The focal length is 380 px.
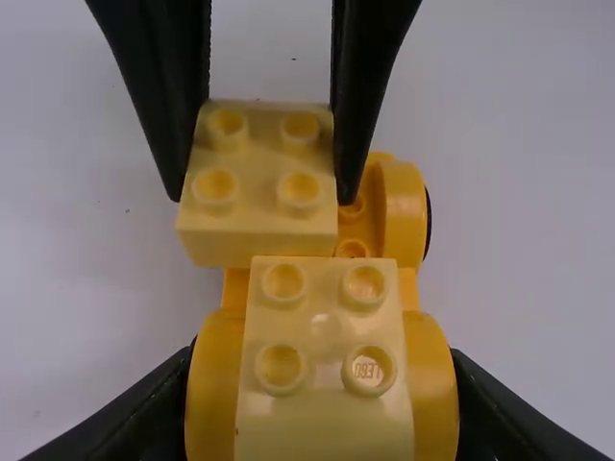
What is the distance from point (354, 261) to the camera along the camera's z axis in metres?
0.081

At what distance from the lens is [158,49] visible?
65mm

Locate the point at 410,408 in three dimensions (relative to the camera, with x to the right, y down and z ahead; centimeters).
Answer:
(1.8, 3.3, 7.0)

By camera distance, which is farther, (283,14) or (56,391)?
(283,14)

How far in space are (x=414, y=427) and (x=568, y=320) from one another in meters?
0.079

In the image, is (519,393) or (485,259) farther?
(485,259)

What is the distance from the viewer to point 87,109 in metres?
0.155

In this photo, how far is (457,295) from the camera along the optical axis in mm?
123

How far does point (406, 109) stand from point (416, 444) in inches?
5.32

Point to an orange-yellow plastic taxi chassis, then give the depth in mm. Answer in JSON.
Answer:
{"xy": [221, 384], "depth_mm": 74}

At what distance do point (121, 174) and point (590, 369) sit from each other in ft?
0.562

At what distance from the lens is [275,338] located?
2.88 inches

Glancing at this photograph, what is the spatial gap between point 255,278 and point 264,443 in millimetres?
31

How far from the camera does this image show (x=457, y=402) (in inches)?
3.02

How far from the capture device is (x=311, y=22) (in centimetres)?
19.4

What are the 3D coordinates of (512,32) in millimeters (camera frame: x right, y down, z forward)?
(106, -109, 201)

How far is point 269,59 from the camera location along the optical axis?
178mm

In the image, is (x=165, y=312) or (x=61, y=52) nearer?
(x=165, y=312)
